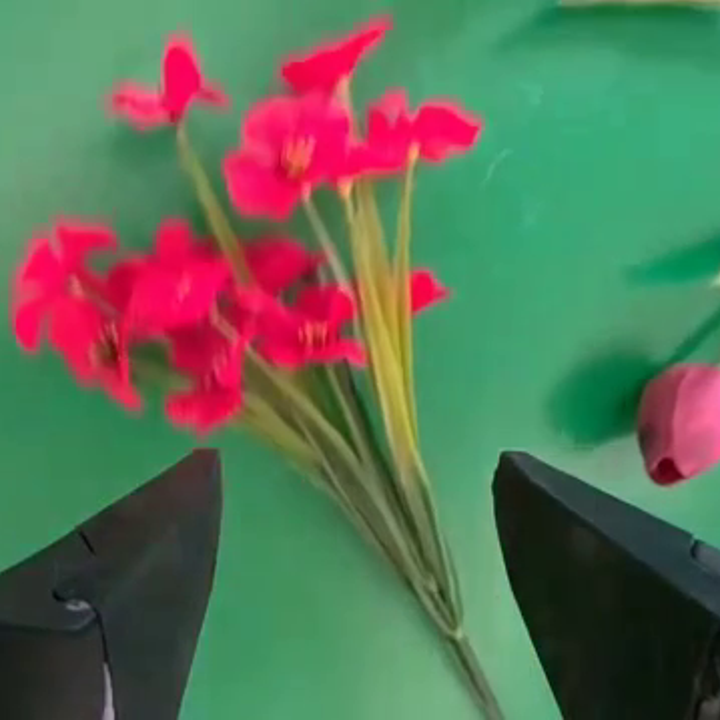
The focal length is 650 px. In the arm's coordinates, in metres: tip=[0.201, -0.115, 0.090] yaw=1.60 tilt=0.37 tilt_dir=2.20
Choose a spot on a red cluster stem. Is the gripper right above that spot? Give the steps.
Red cluster stem: pixel (231, 299)
Going straight down, the gripper lands at: (229, 393)
Error right in the image ≈ 0.000 m
Error up in the image ≈ 0.027 m
Image right, in the arm's axes = (cos(yaw), sin(yaw)) = (cos(1.60), sin(1.60)) = (-0.029, 1.000)
Image up, in the arm's axes = (-sin(yaw), cos(yaw)) = (-1.000, -0.029)
Move = error right × image right + error up × image up = 0.000 × (-0.029, 1.000) + 0.027 × (-1.000, -0.029) = (-0.027, -0.001) m
New position = tip + move = (0.201, -0.115) + (-0.027, -0.001) = (0.174, -0.116) m
Length of the move = √((-0.027)² + (-0.001)²) = 0.027 m
Lined up (within 0.02 m)? 0.027 ≥ 0.02, so no
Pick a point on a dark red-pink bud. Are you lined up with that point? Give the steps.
Dark red-pink bud: pixel (690, 418)
Going straight down, the gripper lands at: (229, 393)
Error right in the image ≈ 0.163 m
Error up in the image ≈ -0.016 m
Image right, in the arm's axes = (cos(yaw), sin(yaw)) = (cos(1.60), sin(1.60)) = (-0.029, 1.000)
Image up, in the arm's axes = (-sin(yaw), cos(yaw)) = (-1.000, -0.029)
Move = error right × image right + error up × image up = 0.163 × (-0.029, 1.000) + (-0.016) × (-1.000, -0.029) = (0.011, 0.163) m
New position = tip + move = (0.201, -0.115) + (0.011, 0.163) = (0.212, 0.048) m
Length of the move = √(0.011² + 0.163²) = 0.163 m
Lined up (within 0.02 m)? 0.163 ≥ 0.02, so no
